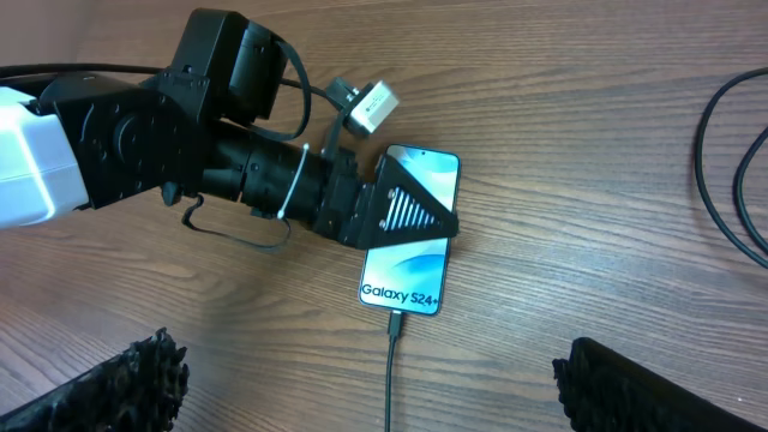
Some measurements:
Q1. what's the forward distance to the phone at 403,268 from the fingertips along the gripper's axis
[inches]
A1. 9.6 inches.

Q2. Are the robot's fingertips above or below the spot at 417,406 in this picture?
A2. Above.

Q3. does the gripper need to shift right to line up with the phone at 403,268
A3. yes

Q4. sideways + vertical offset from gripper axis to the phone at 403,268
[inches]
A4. Right by 0.8 inches / down by 5.1 inches.

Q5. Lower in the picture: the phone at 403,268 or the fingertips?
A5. The fingertips.

